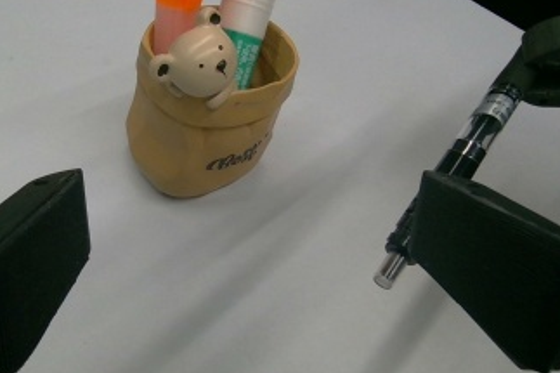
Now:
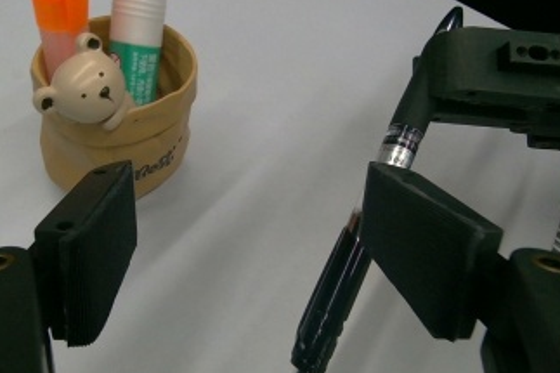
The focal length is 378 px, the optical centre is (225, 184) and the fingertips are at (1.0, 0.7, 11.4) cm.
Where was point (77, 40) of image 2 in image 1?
[199, 14]
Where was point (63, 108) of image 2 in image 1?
[176, 77]
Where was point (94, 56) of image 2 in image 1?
[214, 30]
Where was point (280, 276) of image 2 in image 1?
[351, 290]
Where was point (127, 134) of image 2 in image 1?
[225, 116]
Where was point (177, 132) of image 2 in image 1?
[266, 127]
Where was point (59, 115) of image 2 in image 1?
[170, 85]
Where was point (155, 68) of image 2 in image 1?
[254, 59]
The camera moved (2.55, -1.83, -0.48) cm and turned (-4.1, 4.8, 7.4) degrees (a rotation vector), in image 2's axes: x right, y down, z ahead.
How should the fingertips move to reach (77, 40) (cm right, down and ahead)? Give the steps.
In image 1: (199, 14)
Lens distortion: small
With the camera's turn undone = (199, 14) rotated by (4.1, -4.8, -7.4) degrees = (141, -15)
Disparity in x = 141 − 77 = 64 px
Pixels from centre = 141 − 225 = -84 px
Depth = (focal length × move right − pixels from centre × move ahead) ÷ disparity = (378 × 2.55 − (-84) × (-0.48)) ÷ 64 = (963.9 − 40.32) ÷ 64 = 923.58 ÷ 64 = 14.4 cm
Right of the camera = (x − centre x) × depth ÷ focal length = (77 − 225) × 14.4 ÷ 378 = -5.6 cm
Down from the camera = (y − centre y) × depth ÷ focal length = (40 − 184) × 14.4 ÷ 378 = -5.5 cm
Offset = (right, down, depth) − fingertips = (-5.6, -5.5, 14.4) − (1.0, 0.7, 11.4) = (-6.6, -6.2, 3.0) cm
Would the fingertips close on that exact spot? no
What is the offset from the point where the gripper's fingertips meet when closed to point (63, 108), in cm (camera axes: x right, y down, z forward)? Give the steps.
In image 1: (176, 77)
Lens distortion: small
With the camera's turn undone = (176, 77) rotated by (4.1, -4.8, -7.4) degrees = (126, 55)
Disparity in x = 126 − 63 = 63 px
Pixels from centre = 126 − 225 = -99 px
Depth = (focal length × move right − pixels from centre × move ahead) ÷ disparity = (378 × 2.55 − (-99) × (-0.48)) ÷ 63 = (963.9 − 47.52) ÷ 63 = 916.38 ÷ 63 = 14.5 cm
Right of the camera = (x − centre x) × depth ÷ focal length = (63 − 225) × 14.5 ÷ 378 = -6.2 cm
Down from the camera = (y − centre y) × depth ÷ focal length = (108 − 184) × 14.5 ÷ 378 = -2.9 cm
Offset = (right, down, depth) − fingertips = (-6.2, -2.9, 14.5) − (1.0, 0.7, 11.4) = (-7.2, -3.6, 3.1) cm
Would the fingertips close on that exact spot? no
